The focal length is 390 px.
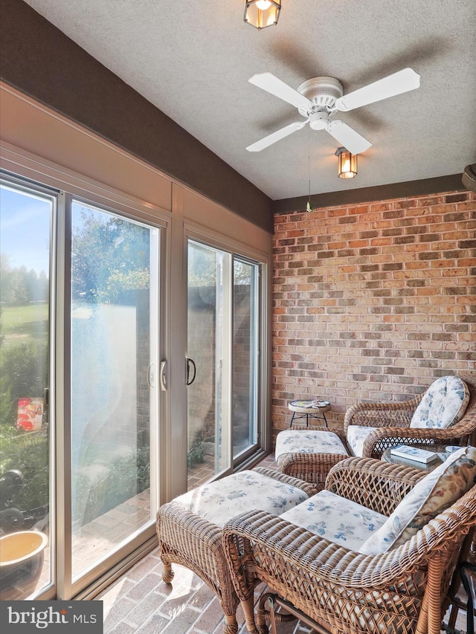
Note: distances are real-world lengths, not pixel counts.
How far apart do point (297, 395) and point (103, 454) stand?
2372 millimetres

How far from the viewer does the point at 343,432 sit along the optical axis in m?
3.31

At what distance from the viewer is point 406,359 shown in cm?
359

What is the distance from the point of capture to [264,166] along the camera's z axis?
129 inches

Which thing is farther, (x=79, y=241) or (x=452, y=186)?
(x=452, y=186)

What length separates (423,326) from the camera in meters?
3.54

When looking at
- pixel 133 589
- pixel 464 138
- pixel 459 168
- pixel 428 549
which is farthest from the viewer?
pixel 459 168

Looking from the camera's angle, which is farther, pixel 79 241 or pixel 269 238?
pixel 269 238

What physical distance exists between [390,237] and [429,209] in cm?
40

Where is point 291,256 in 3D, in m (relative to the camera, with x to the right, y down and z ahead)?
(0.57, -0.64, 4.13)

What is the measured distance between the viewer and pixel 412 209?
3602 millimetres

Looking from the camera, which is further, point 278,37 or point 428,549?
point 278,37

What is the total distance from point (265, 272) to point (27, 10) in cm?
287

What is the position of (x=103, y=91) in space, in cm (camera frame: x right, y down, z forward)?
(-67, -113, 196)

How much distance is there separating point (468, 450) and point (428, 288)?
97.4 inches

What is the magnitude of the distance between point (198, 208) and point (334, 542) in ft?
7.35

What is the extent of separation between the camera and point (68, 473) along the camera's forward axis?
1822 millimetres

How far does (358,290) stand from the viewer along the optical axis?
3.80 meters

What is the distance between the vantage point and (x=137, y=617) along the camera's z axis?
5.89 ft

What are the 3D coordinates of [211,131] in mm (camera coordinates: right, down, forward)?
(-179, -1256, 2650)

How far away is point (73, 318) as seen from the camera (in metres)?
1.92

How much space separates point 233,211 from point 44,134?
184 cm

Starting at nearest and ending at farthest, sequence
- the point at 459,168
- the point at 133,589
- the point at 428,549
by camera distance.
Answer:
the point at 428,549 → the point at 133,589 → the point at 459,168
